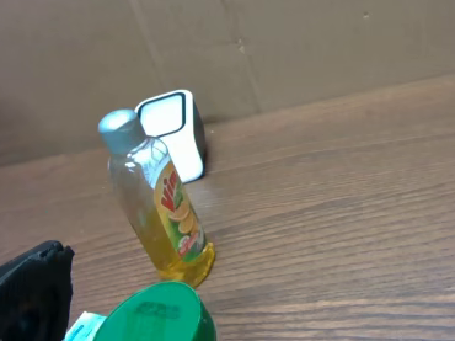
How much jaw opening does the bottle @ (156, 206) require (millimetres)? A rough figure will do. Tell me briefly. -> Best guess: 50 millimeters.
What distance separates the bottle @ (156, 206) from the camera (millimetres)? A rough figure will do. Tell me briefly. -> 319 millimeters.
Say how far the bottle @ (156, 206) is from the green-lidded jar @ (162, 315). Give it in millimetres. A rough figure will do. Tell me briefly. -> Somewhere around 107 millimeters.
